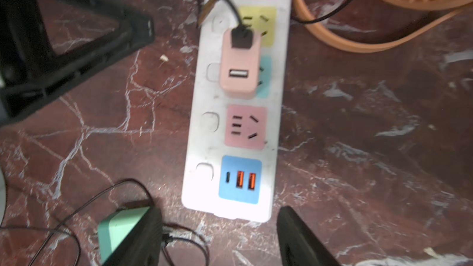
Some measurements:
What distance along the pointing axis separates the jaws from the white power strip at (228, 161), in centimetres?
7.1
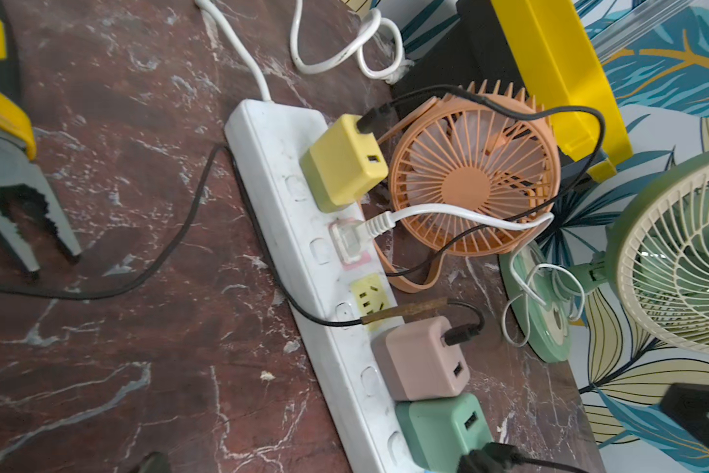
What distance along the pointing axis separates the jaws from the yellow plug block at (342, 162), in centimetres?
14.7
